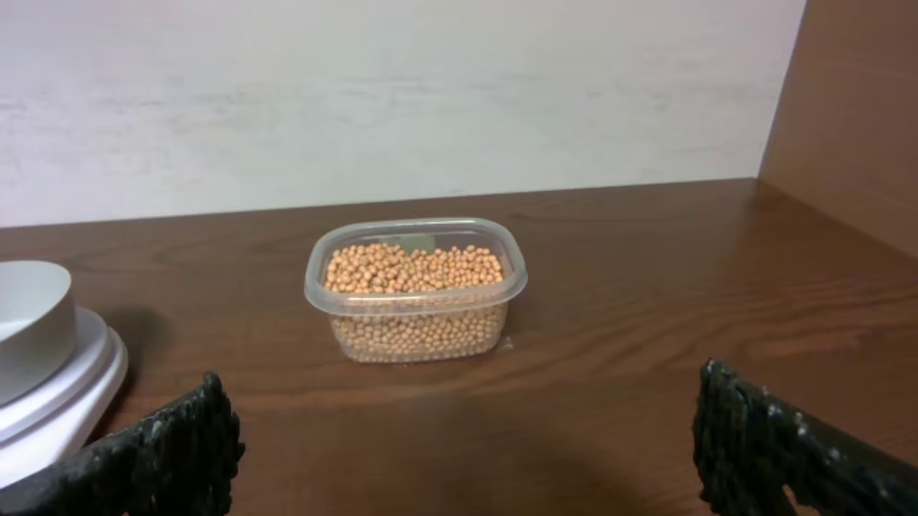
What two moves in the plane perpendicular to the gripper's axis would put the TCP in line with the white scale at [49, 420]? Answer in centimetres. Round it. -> 24cm left / 13cm down
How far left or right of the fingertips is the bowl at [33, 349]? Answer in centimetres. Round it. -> 25cm left
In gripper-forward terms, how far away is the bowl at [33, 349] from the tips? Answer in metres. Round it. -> about 0.15m
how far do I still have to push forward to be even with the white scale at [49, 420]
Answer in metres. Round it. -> about 0.14m
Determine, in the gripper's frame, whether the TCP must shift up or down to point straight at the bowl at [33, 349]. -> down
